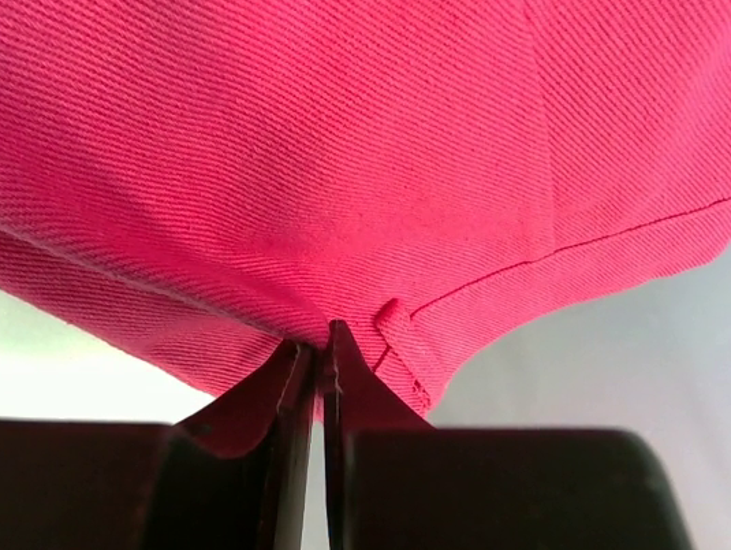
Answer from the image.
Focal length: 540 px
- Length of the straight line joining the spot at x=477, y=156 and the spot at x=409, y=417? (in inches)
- 2.9 inches
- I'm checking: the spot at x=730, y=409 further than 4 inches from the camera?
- yes
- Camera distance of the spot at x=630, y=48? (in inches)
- 4.8 inches
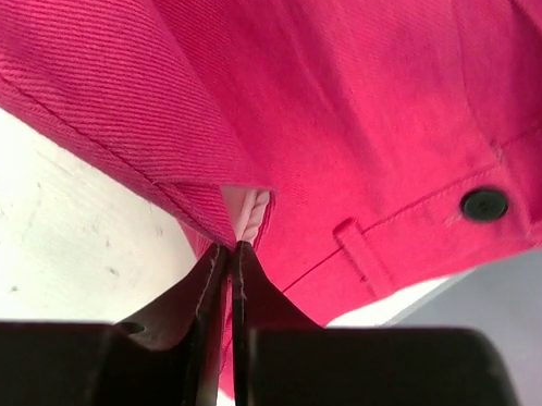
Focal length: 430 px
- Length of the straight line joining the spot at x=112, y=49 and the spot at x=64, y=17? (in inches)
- 0.5 inches
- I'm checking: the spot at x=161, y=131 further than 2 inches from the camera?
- yes
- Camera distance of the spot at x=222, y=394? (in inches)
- 2.1 inches
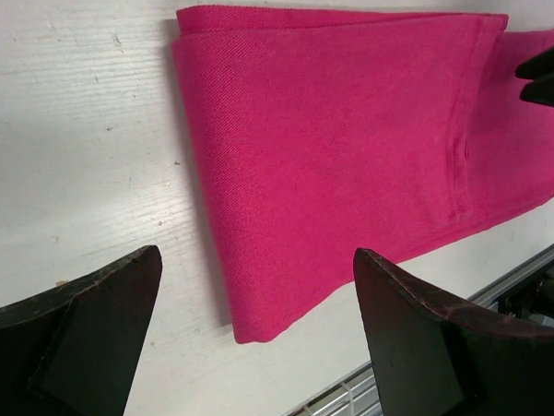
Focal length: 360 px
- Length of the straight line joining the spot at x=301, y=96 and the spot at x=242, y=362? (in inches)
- 8.9 inches
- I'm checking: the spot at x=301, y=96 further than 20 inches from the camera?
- no
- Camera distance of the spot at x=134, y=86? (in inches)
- 8.7 inches
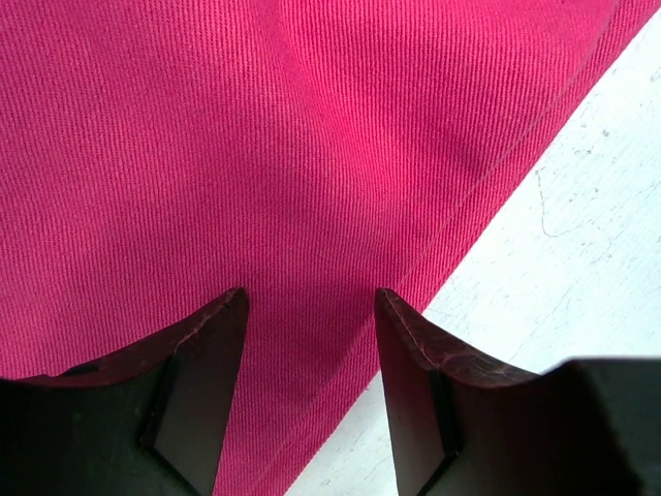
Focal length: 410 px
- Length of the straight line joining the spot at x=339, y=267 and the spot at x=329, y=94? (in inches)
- 2.4 inches
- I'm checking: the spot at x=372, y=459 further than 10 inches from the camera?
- no
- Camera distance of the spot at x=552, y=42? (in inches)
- 4.9 inches
